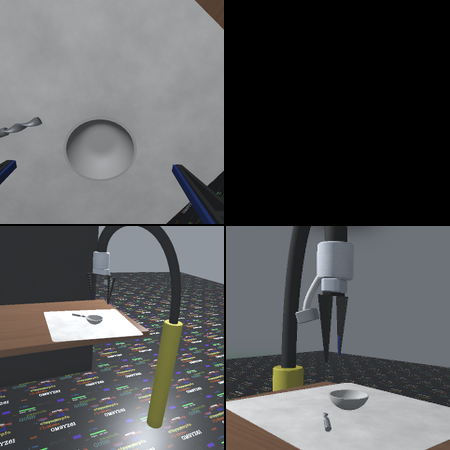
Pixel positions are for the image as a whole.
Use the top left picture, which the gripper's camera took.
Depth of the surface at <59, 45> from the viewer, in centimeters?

14.7cm

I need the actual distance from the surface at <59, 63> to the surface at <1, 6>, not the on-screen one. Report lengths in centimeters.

7.2cm

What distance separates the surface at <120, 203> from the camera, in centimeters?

21.1cm

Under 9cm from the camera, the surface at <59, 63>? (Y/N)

N

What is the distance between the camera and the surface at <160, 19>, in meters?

0.144m

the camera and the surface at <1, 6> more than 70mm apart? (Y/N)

Y

